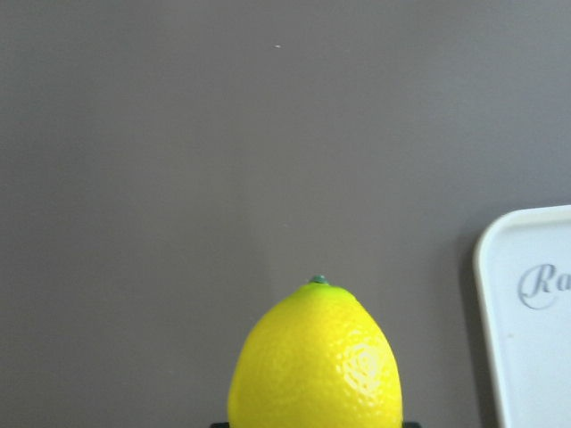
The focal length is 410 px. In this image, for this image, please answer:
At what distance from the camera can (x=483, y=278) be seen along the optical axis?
258mm

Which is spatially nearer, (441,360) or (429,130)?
(441,360)

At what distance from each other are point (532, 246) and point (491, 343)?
7.0 centimetres

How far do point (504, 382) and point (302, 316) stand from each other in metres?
0.187

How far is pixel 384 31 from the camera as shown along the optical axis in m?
0.300

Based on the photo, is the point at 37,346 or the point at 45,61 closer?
the point at 37,346

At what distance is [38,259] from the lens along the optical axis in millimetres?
263

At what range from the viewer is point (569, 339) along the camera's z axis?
25.6 cm

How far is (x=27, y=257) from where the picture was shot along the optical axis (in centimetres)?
26.3

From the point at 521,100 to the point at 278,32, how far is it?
178 mm

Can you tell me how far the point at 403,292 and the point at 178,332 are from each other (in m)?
0.142

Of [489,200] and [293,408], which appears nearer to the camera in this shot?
[293,408]

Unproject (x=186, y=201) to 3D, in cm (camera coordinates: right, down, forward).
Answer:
(-6.6, -1.0, 27.2)

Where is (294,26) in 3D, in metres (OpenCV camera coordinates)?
(0.006, -0.138, 0.300)

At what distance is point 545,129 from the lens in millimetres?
287

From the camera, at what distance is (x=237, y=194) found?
0.274 meters

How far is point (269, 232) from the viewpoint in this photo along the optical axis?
269mm

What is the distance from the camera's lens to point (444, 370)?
253 millimetres

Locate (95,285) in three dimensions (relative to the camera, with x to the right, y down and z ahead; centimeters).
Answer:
(-11.9, 4.3, 26.0)

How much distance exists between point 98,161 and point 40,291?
90 mm

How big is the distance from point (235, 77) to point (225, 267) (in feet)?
0.437

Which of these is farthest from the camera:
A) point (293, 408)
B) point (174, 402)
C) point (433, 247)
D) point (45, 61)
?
point (45, 61)

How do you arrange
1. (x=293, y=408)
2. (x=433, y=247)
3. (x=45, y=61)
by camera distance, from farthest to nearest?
(x=45, y=61) > (x=433, y=247) > (x=293, y=408)
